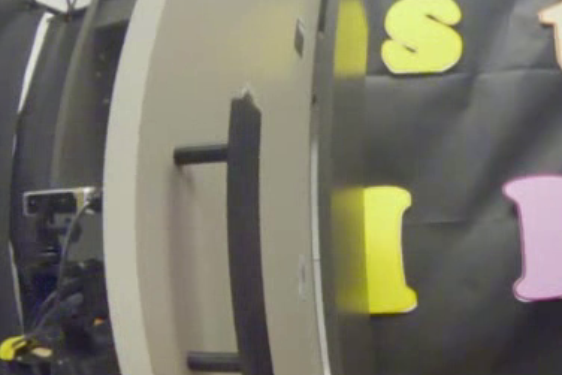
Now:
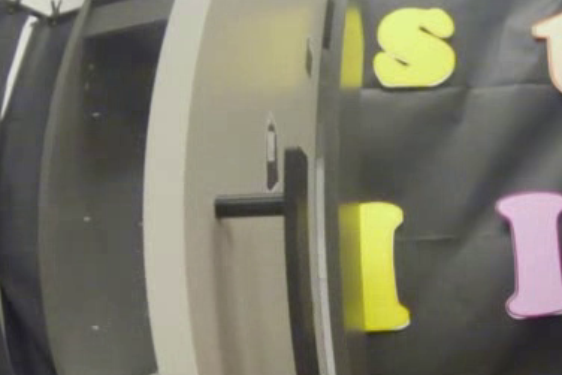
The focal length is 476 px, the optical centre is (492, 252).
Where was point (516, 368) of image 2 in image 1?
[522, 352]
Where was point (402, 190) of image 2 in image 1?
[410, 174]
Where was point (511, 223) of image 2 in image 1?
[519, 206]
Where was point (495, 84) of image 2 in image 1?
[502, 69]
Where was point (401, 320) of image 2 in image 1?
[407, 302]
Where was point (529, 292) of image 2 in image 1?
[536, 275]
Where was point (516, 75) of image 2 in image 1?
[523, 60]
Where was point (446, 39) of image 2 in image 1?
[453, 26]
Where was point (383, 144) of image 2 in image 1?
[390, 129]
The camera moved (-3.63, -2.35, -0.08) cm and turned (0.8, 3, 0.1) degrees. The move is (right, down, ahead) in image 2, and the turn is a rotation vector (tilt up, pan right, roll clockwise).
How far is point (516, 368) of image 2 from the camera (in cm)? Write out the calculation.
In image 1: (522, 352)
Lens distortion: too large to triangulate
Depth ≈ 100.9 cm
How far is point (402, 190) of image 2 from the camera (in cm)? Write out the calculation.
In image 1: (410, 174)
Lens distortion: too large to triangulate
Depth ≈ 100.6 cm
